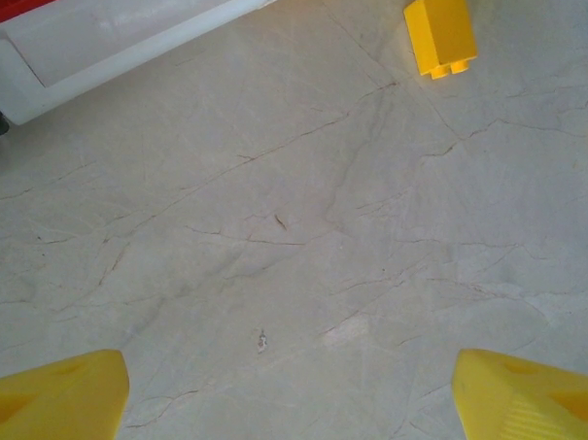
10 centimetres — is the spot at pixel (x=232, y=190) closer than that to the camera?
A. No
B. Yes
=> A
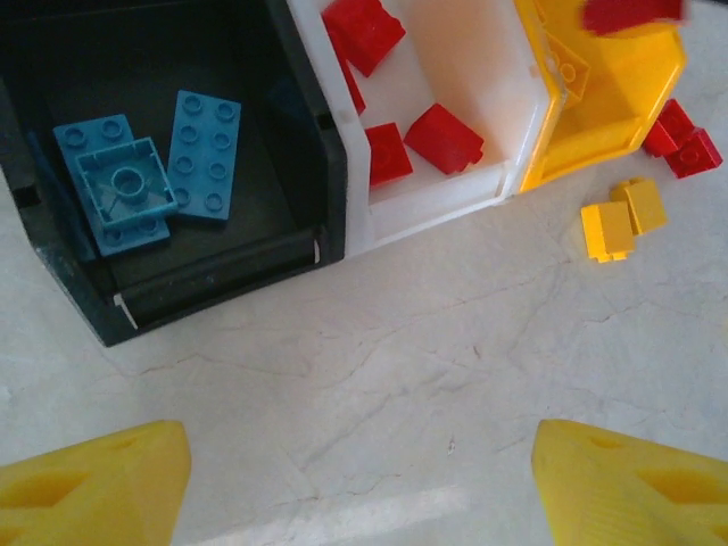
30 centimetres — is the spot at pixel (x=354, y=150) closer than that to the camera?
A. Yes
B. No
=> A
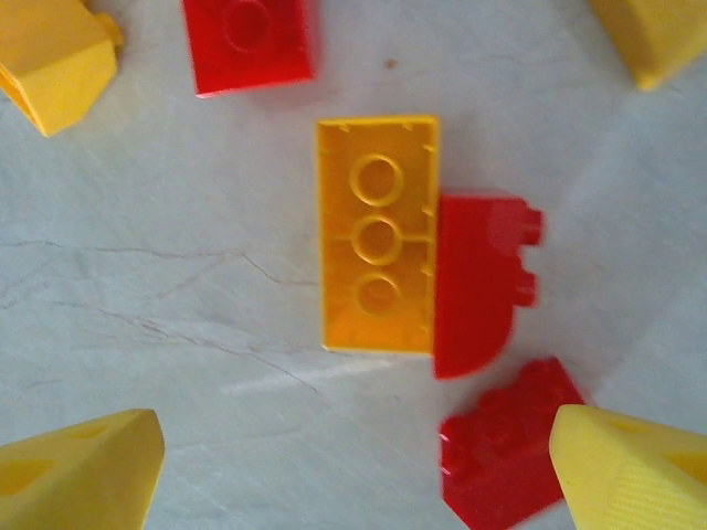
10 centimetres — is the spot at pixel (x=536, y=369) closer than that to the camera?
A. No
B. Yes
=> A
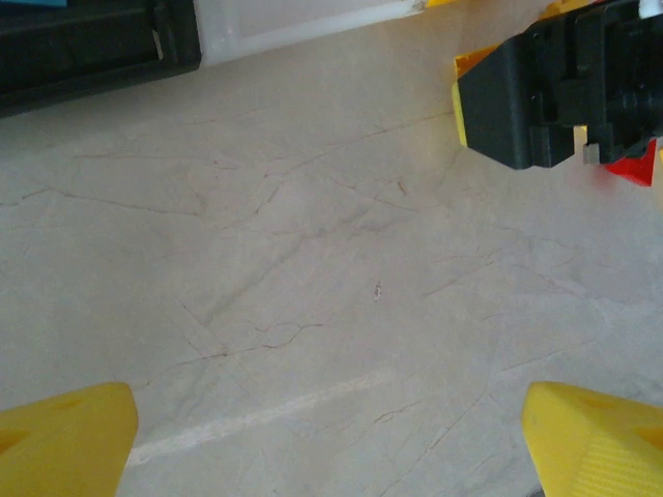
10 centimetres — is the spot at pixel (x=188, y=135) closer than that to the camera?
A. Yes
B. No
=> B
